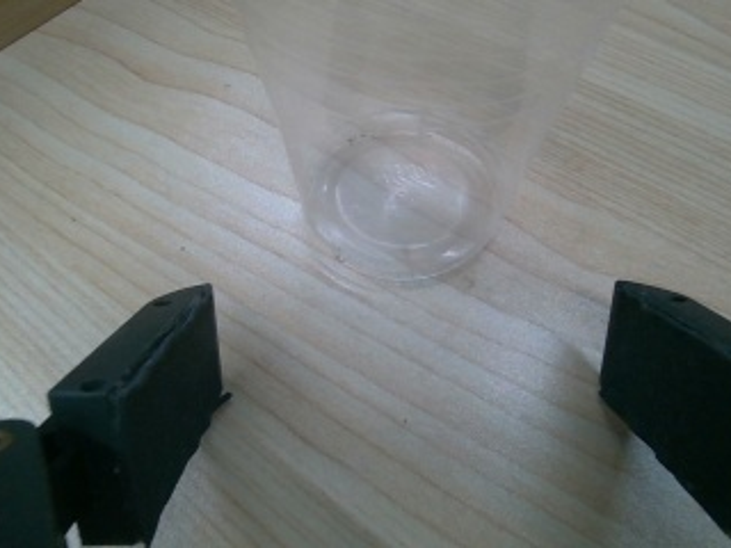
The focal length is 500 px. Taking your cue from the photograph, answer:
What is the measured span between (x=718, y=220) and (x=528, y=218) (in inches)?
1.86

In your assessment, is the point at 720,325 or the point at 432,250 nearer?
the point at 720,325

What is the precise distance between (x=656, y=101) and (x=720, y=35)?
0.042 metres

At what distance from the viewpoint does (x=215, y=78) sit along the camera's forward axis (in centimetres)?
14.6

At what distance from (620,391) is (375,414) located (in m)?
0.045

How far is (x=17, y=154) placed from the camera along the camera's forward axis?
5.20 inches

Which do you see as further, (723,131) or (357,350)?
(723,131)

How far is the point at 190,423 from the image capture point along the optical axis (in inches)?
3.02

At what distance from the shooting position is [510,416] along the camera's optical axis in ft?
0.323

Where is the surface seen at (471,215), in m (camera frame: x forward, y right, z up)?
(0.103, 0.022, 0.012)

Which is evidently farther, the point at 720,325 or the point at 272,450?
the point at 272,450

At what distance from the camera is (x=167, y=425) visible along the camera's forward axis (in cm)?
6.8

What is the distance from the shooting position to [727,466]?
2.53 inches

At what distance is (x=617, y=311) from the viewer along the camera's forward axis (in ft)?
0.283

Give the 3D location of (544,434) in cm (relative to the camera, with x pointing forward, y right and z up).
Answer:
(9.7, 3.5, -3.2)

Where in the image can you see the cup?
(403, 172)

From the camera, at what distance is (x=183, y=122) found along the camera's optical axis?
13.8cm
